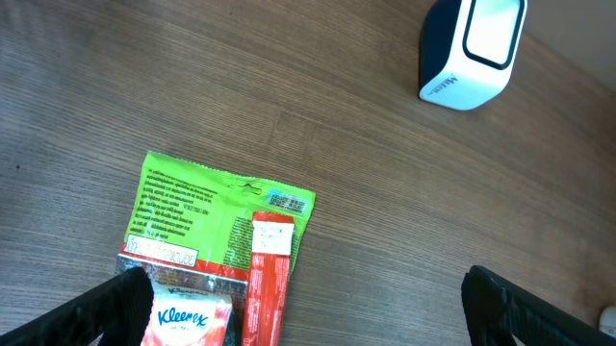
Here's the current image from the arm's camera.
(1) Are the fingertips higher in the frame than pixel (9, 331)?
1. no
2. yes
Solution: 2
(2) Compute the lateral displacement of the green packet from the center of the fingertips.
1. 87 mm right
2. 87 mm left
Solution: 2
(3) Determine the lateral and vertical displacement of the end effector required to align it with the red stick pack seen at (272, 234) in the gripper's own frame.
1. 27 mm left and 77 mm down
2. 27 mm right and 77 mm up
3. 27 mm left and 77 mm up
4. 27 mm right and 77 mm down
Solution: 1
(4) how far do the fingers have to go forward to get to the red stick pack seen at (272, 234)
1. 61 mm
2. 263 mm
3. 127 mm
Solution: 3
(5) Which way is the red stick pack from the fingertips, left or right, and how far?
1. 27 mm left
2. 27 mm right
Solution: 1
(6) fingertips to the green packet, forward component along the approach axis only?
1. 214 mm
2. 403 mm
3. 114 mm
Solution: 3
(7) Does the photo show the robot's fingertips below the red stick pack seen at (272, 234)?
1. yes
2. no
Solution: 1
